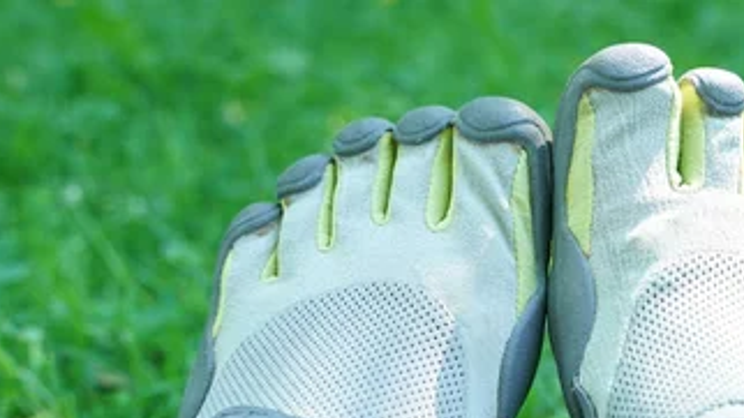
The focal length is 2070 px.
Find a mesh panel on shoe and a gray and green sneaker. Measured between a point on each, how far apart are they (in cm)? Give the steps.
Mesh panel on shoe: at (361, 377), depth ≈ 56.1 cm
Gray and green sneaker: at (359, 391), depth ≈ 55.7 cm
Offset across the image ≈ 0.4 cm
Depth offset = 56.1 − 55.7 = 0.4 cm
Distance = √(offset across the image² + depth offset²) = √(0.4² + 0.4²) = 0.6 cm
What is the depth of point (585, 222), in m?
0.61
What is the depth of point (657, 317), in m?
0.57
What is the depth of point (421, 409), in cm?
56.2
